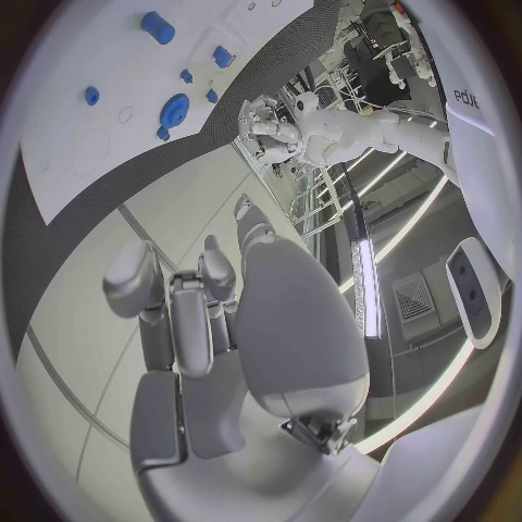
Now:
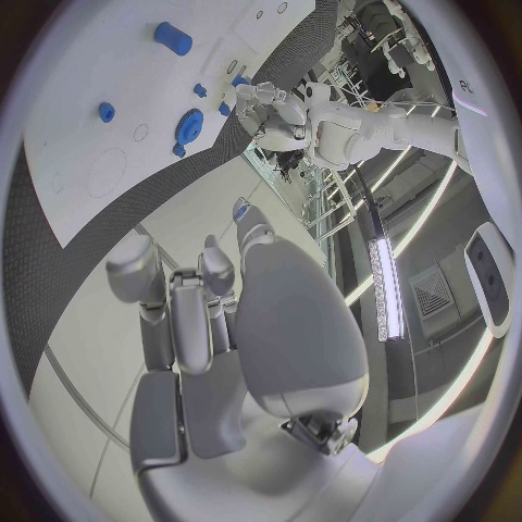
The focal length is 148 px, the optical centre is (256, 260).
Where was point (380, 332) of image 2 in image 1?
[357, 331]
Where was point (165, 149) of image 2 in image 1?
[150, 132]
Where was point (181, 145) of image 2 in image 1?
[165, 128]
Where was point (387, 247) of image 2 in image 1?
[369, 249]
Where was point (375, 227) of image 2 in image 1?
[359, 229]
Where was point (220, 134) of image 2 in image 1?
[207, 121]
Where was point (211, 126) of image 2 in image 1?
[197, 112]
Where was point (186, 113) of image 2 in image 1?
[172, 98]
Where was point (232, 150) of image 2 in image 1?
[220, 138]
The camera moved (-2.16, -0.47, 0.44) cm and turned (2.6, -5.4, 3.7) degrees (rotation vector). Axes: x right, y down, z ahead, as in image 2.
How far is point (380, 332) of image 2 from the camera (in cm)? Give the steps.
Same point in image 1: (357, 331)
Lens distortion: too large to triangulate
Estimated depth ≈ 43.3 cm
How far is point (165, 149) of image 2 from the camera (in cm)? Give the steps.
Same point in image 1: (150, 132)
Lens distortion: too large to triangulate
Estimated depth ≈ 21.0 cm
